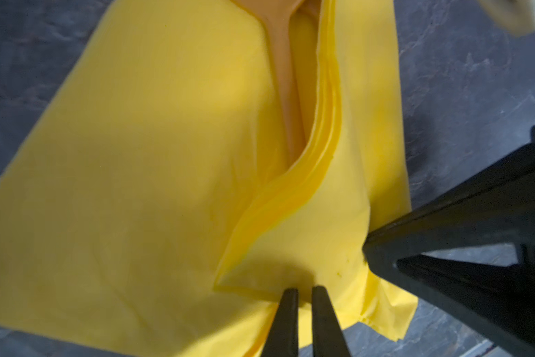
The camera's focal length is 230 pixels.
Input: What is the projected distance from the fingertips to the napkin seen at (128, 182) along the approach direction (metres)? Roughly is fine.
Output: ~0.01 m
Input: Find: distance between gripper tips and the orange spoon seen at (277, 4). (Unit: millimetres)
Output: ~107 mm
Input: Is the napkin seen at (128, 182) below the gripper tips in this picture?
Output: no
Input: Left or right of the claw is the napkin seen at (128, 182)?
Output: left
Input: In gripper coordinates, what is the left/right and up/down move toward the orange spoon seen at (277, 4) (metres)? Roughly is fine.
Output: 0.01 m left, then 0.10 m up
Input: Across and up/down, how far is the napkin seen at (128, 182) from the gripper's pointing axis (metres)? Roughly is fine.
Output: 0.06 m left, then 0.05 m up
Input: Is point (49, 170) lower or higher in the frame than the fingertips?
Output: higher
